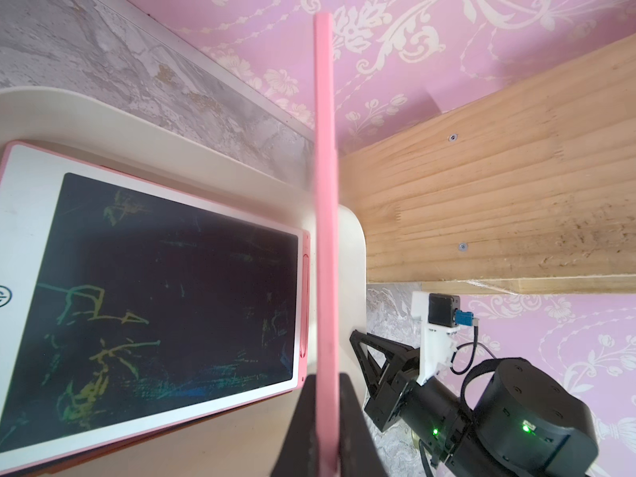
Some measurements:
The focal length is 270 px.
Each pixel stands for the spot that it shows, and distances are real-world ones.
* **d(the point at (x=84, y=84), the point at (x=287, y=424)):** 38.2 centimetres
* **depth to the point at (x=46, y=158):** 19.3 centimetres
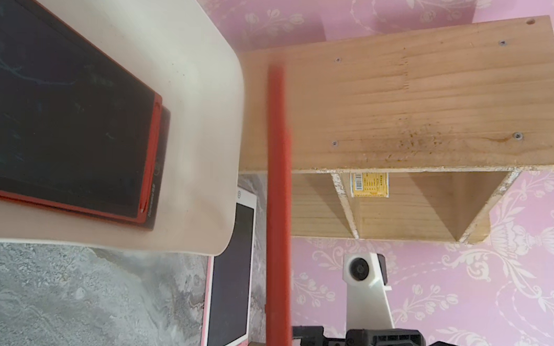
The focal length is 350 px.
* **d(the point at (x=236, y=121), the point at (x=258, y=143)):** 4.3 centimetres
* **depth to the point at (x=494, y=274):** 78.2 centimetres
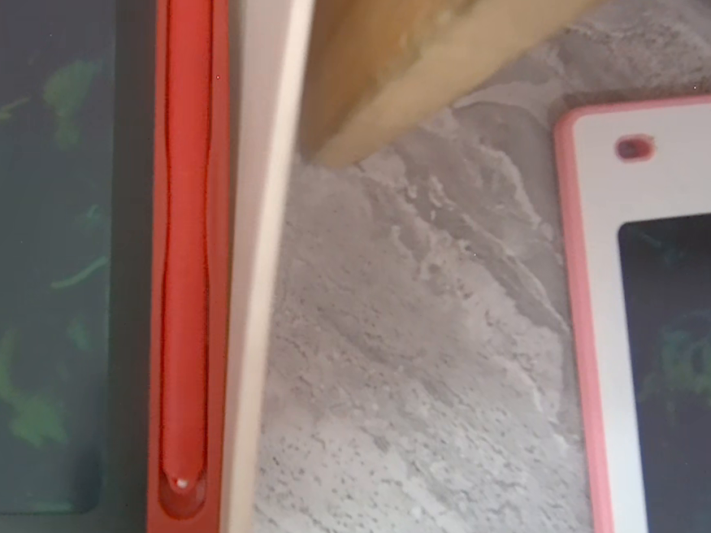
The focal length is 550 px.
* **d(the point at (x=630, y=17), the point at (x=606, y=225)):** 5.3 centimetres
* **depth to the point at (x=630, y=17):** 16.9 centimetres
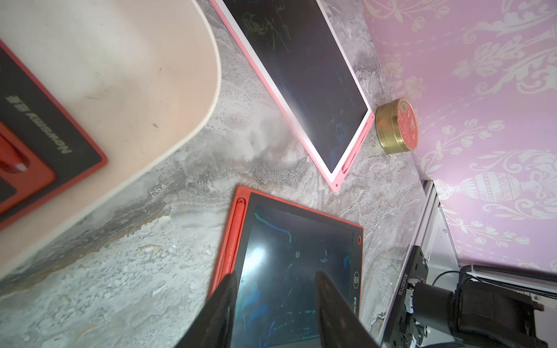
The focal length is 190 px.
* **d(the point at (x=499, y=71), the point at (x=300, y=127)):** 42.5 centimetres
* **depth to the point at (x=300, y=127):** 24.7 centimetres
